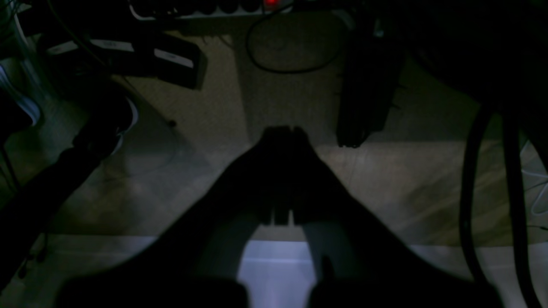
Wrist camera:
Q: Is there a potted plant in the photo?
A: No, there is no potted plant in the photo.
Q: What is the depth value of the dark post at 364,98?
A: 550 mm
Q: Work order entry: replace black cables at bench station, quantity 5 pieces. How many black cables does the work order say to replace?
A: The work order says to replace 5 pieces.
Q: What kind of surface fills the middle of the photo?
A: A dull brown, flat surface
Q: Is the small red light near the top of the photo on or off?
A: The small red light is on.
Q: how wide the dark post at 364,98 is?
A: 122 mm
